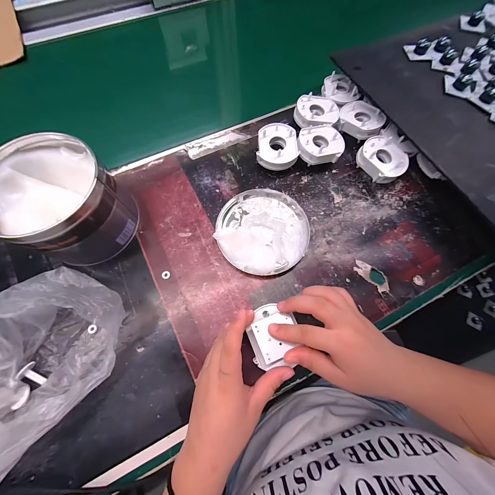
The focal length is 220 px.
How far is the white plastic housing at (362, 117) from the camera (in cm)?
36.9
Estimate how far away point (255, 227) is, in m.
0.299
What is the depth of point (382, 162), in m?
0.331
